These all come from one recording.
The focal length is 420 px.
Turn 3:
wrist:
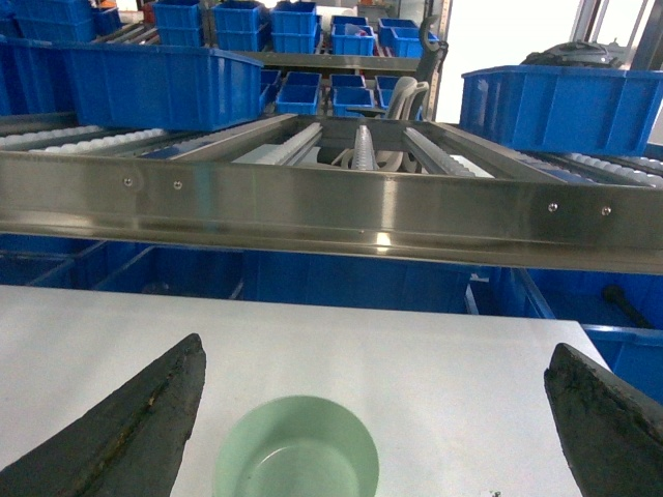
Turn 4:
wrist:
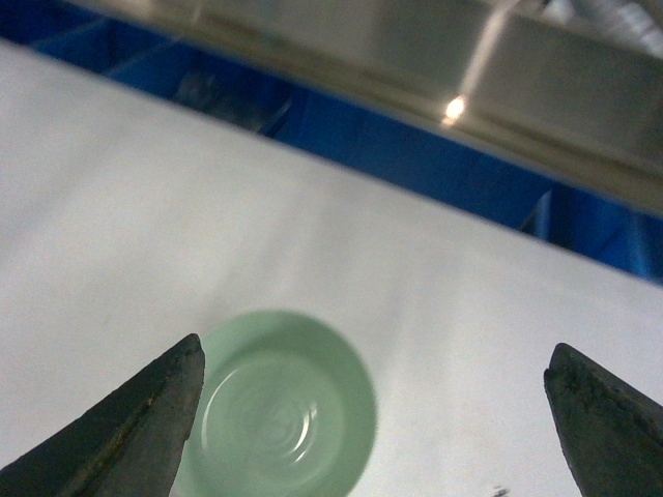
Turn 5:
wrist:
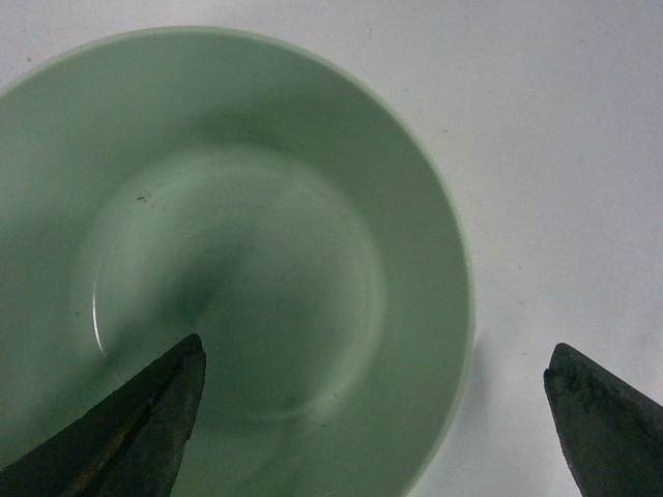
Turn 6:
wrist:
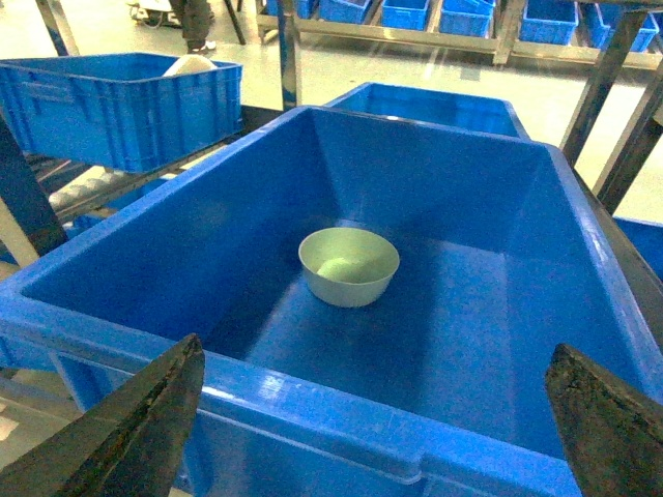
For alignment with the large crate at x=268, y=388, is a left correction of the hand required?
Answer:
Yes
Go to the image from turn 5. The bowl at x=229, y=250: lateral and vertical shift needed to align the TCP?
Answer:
Adjust 4.4 centimeters to the left and 0.7 centimeters up.
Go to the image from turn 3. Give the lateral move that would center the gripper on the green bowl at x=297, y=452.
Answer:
Just about 4.7 centimeters to the left.
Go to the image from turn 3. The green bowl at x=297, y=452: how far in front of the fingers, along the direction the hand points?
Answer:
About 14.4 centimeters along the axis.
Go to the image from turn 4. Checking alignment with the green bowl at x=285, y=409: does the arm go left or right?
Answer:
From what I can see, left.
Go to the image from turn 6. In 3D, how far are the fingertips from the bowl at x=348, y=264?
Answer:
Distance is 44.9 centimeters.
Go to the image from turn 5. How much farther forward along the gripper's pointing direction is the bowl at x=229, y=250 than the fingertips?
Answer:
Roughly 3.7 centimeters ahead of the tips.
